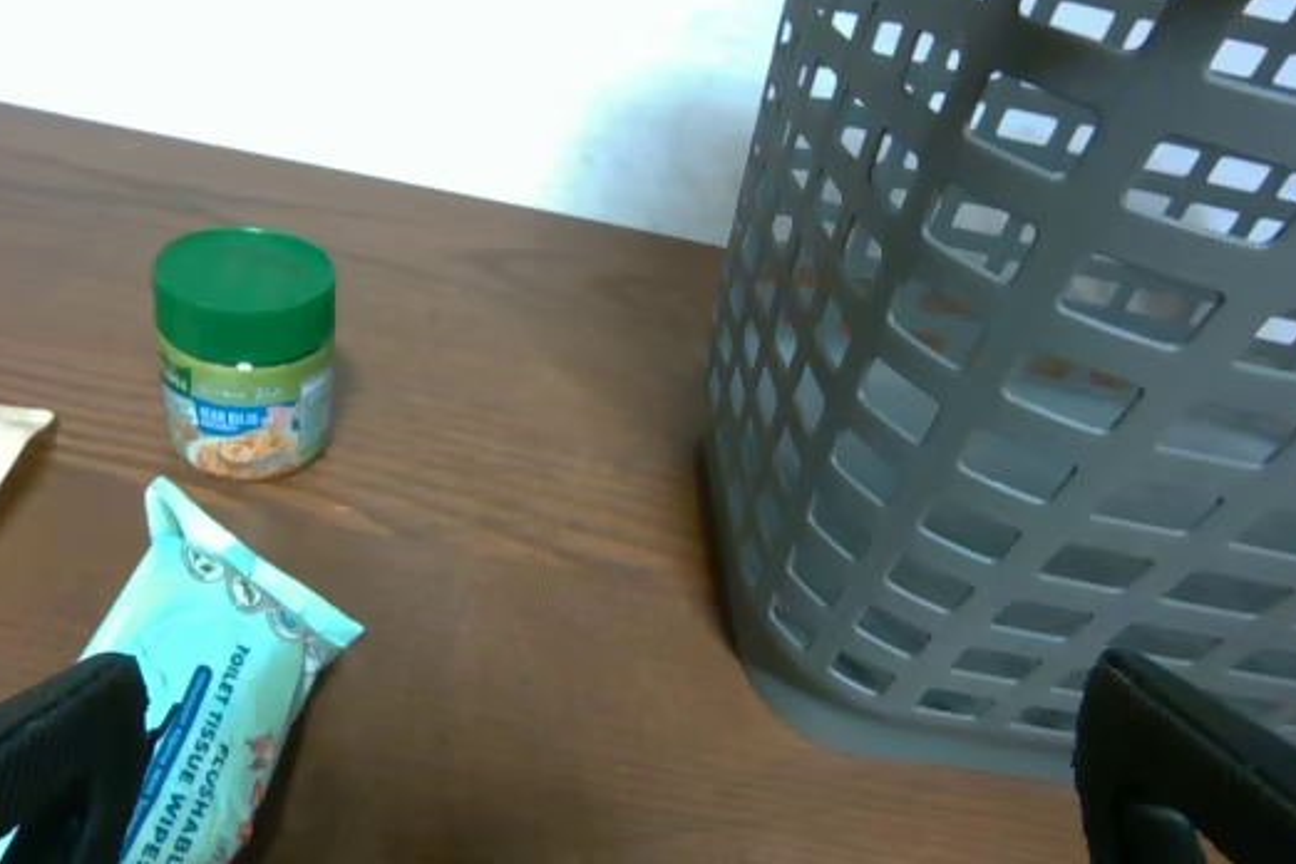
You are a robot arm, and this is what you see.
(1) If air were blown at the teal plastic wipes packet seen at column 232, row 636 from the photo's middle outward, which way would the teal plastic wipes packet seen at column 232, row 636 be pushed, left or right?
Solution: left
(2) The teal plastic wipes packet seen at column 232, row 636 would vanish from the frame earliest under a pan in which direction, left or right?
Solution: right
